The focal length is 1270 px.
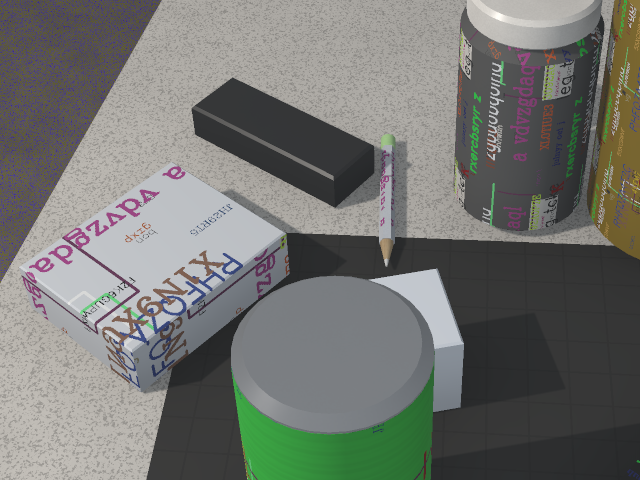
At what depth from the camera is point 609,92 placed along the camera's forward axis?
55.5 cm

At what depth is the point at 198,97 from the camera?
69.8cm

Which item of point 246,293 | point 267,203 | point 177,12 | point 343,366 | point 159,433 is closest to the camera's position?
point 343,366

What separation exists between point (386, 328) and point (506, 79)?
177 mm

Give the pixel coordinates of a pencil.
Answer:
(387,196)

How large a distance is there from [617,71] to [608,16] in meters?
0.206

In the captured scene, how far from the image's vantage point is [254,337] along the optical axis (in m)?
0.409

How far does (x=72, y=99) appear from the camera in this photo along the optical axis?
171.1cm

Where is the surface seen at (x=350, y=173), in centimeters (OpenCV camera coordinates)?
(1.5, -3.3, 62.5)

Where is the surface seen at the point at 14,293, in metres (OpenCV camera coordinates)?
(-0.144, 0.025, 0.597)

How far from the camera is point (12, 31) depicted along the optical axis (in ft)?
6.007

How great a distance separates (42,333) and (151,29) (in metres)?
0.237

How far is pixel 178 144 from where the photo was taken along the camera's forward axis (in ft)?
2.197

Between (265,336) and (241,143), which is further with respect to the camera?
(241,143)

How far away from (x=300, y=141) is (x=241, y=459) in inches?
7.10

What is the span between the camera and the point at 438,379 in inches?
20.50

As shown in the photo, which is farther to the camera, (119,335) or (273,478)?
(119,335)

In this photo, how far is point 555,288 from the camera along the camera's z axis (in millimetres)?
584
